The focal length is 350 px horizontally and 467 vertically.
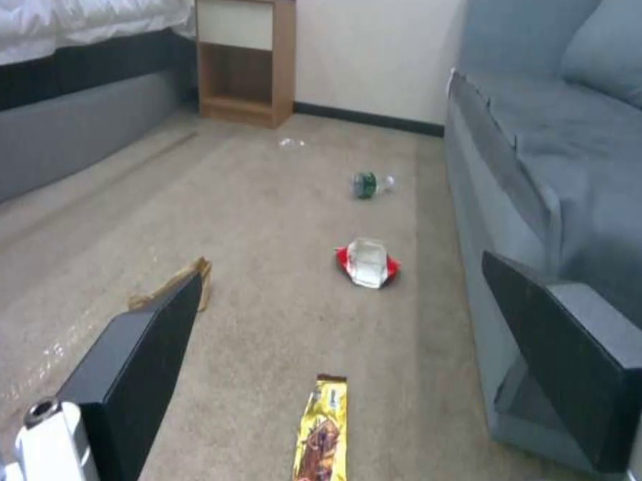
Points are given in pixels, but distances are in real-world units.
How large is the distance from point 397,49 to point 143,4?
3.794ft

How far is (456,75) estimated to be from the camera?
129.2cm

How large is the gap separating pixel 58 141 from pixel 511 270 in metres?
1.330

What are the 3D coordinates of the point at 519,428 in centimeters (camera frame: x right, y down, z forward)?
(29.0, 20.6, 51.8)

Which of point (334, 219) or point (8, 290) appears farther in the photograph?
point (334, 219)

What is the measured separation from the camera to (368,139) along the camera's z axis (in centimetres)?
172.3

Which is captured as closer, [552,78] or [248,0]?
[552,78]

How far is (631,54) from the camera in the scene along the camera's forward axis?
1011 mm

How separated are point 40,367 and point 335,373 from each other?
1.627 ft

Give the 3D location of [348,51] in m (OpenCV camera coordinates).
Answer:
(0.144, -0.739, 1.828)

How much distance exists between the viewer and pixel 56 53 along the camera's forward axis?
103.6cm

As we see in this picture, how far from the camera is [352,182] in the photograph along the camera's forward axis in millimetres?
1194

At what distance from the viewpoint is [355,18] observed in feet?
5.804

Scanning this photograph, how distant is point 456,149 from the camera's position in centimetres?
109.9

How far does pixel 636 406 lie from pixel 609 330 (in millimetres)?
13

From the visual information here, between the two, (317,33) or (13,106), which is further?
(317,33)

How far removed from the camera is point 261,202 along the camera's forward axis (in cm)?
111.7

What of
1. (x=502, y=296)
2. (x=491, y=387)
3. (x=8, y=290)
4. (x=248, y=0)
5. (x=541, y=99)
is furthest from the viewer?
(x=248, y=0)

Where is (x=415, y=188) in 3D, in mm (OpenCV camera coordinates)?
(350, -144, 1305)

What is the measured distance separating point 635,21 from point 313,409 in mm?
1256

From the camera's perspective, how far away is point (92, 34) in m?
1.120

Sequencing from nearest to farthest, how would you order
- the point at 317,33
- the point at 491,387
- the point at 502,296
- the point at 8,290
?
the point at 502,296 → the point at 491,387 → the point at 8,290 → the point at 317,33

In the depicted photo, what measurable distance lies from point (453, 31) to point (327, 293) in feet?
4.508
